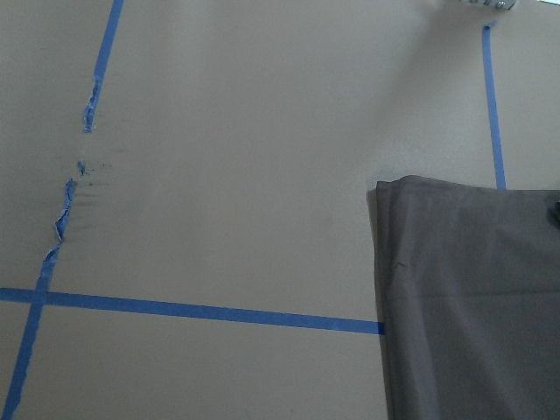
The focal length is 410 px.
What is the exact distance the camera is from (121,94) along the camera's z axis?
377 mm

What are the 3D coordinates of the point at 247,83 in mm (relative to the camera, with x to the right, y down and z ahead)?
(-33, -127, 400)

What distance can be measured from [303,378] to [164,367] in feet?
0.352

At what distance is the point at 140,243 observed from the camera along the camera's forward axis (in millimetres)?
337

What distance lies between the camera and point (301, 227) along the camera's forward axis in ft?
1.185

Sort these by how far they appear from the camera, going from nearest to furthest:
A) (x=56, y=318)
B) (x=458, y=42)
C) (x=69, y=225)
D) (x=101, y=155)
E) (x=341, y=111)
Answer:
(x=56, y=318) → (x=69, y=225) → (x=101, y=155) → (x=341, y=111) → (x=458, y=42)

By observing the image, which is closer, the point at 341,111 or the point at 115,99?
the point at 115,99

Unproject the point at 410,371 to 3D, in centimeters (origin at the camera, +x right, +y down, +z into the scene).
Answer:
(10.5, 12.8, 32.9)

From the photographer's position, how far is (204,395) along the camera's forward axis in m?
0.308

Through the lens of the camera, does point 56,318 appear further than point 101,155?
No

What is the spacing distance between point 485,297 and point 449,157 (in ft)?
0.458

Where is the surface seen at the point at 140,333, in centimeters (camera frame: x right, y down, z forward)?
(-10.8, 9.4, 31.5)

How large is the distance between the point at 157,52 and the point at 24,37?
0.122 metres

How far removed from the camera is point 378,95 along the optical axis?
418 millimetres

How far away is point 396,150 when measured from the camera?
400mm

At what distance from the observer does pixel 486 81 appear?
1.459 feet

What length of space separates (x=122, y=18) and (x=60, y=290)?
0.269 m

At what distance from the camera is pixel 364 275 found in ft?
1.166

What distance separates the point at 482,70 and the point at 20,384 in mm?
522

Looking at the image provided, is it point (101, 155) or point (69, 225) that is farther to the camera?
point (101, 155)

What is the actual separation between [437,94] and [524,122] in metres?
0.100

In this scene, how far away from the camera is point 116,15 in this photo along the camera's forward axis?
1.326ft

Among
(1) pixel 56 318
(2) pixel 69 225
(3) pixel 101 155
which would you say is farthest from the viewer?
(3) pixel 101 155
